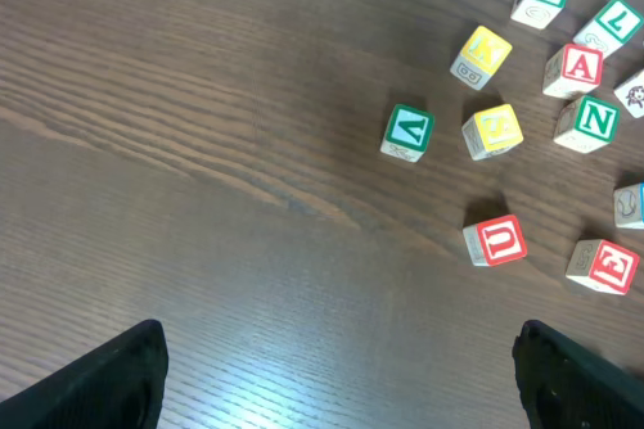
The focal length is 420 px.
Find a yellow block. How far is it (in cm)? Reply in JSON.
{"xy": [486, 49], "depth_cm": 31.1}
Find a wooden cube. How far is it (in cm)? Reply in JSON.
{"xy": [604, 262], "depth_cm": 28.9}
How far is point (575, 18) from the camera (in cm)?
35.0
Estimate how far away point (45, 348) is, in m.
0.303
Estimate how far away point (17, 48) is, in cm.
33.7
